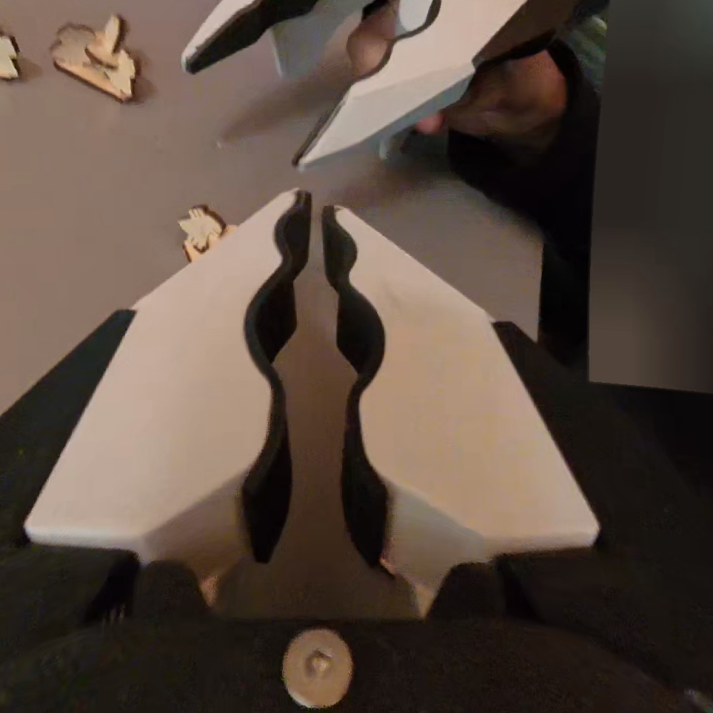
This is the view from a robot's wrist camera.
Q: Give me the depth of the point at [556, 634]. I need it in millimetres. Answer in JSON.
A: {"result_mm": 58}
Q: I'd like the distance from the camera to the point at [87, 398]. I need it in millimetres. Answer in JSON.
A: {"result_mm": 81}
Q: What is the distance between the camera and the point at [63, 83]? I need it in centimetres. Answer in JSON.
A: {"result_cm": 20.0}
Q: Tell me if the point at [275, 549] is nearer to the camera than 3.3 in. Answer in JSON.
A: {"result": false}
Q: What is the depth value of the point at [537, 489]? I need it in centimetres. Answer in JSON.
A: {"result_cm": 7.4}
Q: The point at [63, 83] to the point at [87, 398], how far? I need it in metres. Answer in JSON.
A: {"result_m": 0.175}
